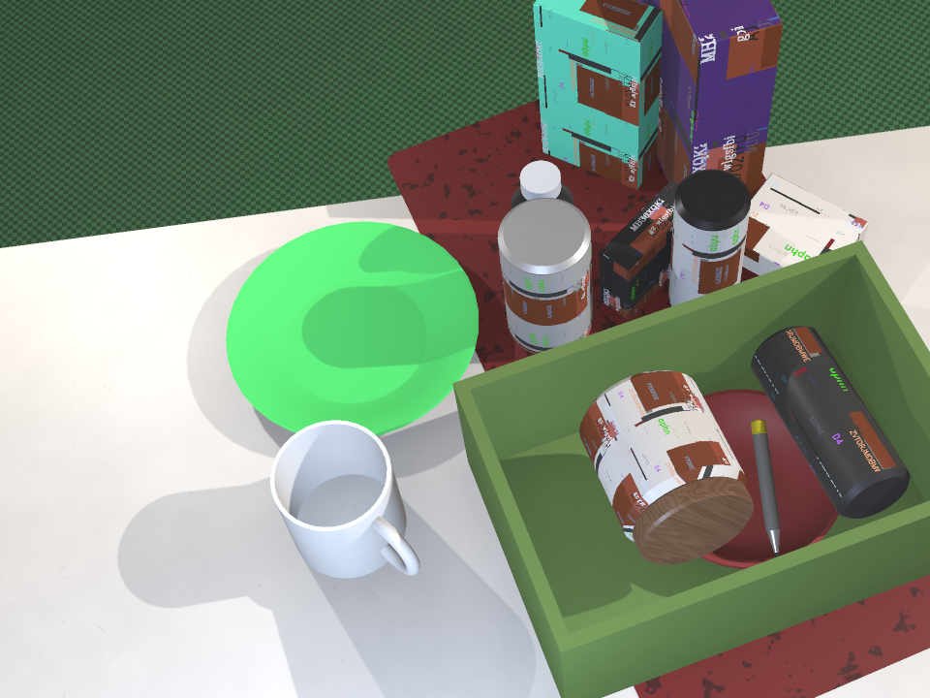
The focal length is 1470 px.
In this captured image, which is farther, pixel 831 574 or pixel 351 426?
pixel 351 426

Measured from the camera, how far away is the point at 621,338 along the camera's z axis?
39.29 inches

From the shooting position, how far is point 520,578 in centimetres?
98.6

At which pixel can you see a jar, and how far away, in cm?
(666, 466), 93.3 cm

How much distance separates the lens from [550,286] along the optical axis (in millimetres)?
1042

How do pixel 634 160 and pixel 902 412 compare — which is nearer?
pixel 902 412

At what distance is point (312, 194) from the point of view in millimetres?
2402

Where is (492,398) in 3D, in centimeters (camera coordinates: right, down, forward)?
(1.9, 3.4, 100.6)

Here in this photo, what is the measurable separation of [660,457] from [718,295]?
0.134m

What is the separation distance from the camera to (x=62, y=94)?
2.559 metres

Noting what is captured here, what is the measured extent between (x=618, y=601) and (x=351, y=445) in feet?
0.712

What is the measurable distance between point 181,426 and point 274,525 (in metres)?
0.116

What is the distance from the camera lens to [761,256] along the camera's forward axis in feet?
3.698

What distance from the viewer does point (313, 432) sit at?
1.026 metres

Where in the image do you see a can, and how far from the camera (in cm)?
[829, 423], 97.7 cm

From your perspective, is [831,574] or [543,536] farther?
[543,536]

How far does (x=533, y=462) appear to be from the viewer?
42.65 inches

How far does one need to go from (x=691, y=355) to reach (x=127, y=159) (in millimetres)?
1628

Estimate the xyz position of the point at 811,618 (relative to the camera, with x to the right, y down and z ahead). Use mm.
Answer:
(236, 184, 1007)
